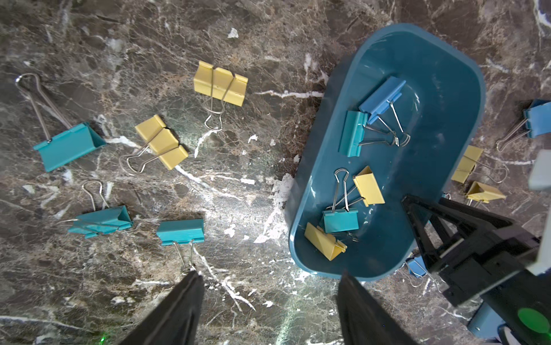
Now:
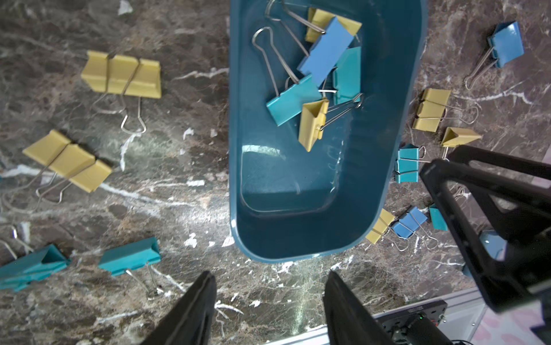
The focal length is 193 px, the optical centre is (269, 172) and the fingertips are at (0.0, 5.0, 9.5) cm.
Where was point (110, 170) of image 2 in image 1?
[187, 155]
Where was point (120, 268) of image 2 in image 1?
[169, 240]
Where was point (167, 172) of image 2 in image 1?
[228, 167]
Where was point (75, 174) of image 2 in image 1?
[163, 153]
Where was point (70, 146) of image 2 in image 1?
[164, 129]
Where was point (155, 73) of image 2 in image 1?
[244, 87]
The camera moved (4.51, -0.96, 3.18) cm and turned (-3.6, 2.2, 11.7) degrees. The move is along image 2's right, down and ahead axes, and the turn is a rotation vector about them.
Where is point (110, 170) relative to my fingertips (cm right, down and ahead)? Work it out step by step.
Match in image 1: (187, 155)
Lens distortion: small
Corrected for the turn = (187, 155) rotated by (3.6, -2.2, -11.7) degrees = (175, 161)
Parallax in x = 175 - 110 = 65 px
Pixels from centre = 175 - 269 = -94 px
Depth = (focal length * move right - pixels from centre * move ahead) / parallax = (193 * 4.51 - (-94) * 3.18) / 65 = (870.43 - (-298.92)) / 65 = 1169.35 / 65 = 18.0 cm
Right of the camera = (x - centre x) * depth / focal length = (110 - 269) * 18.0 / 193 = -14.8 cm
Down from the camera = (y - centre y) * depth / focal length = (170 - 172) * 18.0 / 193 = -0.2 cm
Offset = (right, down, depth) - fingertips = (-14.8, -0.2, 18.0) - (0.0, 5.0, 9.5) = (-14.8, -5.2, 8.5) cm
Between the fingers? no
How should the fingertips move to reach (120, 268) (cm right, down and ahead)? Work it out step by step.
Match in image 1: (169, 240)
Lens distortion: small
Corrected for the turn = (169, 240) rotated by (3.6, -2.2, -11.7) degrees = (177, 247)
Parallax in x = 177 - 120 = 57 px
Pixels from centre = 177 - 269 = -92 px
Depth = (focal length * move right - pixels from centre * move ahead) / parallax = (193 * 4.51 - (-92) * 3.18) / 57 = (870.43 - (-292.56)) / 57 = 1162.99 / 57 = 20.4 cm
Right of the camera ≈ -15.7 cm
Down from the camera ≈ 9.6 cm
Offset = (right, down, depth) - fingertips = (-15.7, 9.6, 20.4) - (0.0, 5.0, 9.5) = (-15.7, 4.6, 10.9) cm
Between the fingers? no
